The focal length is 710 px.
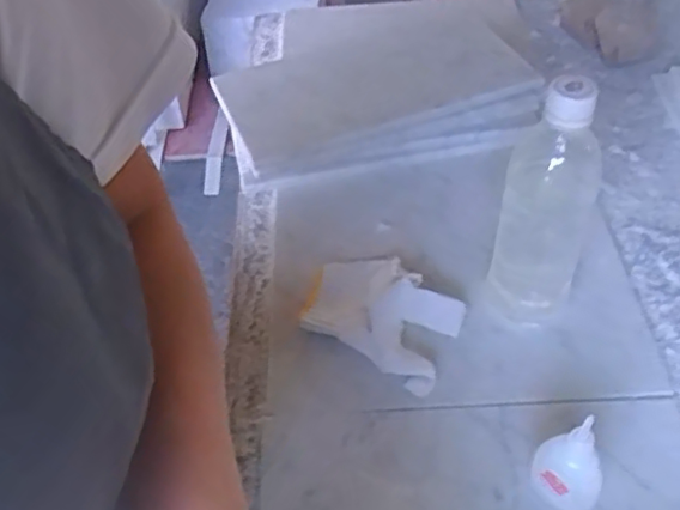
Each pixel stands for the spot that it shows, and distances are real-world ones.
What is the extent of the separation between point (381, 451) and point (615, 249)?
28.7cm

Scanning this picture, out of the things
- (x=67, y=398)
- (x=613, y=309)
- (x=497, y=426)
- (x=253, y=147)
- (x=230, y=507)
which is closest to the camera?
(x=67, y=398)

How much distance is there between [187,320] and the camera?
1.089 ft

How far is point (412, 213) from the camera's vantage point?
0.67m

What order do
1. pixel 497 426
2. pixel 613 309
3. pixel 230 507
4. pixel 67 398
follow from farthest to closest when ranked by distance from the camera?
pixel 613 309
pixel 497 426
pixel 230 507
pixel 67 398

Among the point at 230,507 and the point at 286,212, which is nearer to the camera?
the point at 230,507

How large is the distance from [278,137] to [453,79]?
0.652 ft

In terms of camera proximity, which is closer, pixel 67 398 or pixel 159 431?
pixel 67 398

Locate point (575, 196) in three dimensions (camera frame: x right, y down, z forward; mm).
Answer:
(170, -42, 511)

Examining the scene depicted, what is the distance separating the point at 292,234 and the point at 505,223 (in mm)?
214

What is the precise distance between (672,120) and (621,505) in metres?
0.45

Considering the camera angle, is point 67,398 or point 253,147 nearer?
point 67,398

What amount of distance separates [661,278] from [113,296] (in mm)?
515

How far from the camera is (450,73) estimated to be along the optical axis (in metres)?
0.73

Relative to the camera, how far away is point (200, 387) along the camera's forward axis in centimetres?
31.9

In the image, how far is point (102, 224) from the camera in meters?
0.25

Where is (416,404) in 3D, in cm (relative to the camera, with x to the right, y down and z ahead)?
(5.6, 11.1, 52.6)

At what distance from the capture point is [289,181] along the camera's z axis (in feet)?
2.24

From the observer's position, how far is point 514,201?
48.9 centimetres

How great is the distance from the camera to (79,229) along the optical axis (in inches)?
9.09

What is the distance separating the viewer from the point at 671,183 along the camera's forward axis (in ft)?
2.27

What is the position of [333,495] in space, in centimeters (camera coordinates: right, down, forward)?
(-0.5, 16.5, 48.8)

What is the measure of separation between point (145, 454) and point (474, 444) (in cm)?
27.3
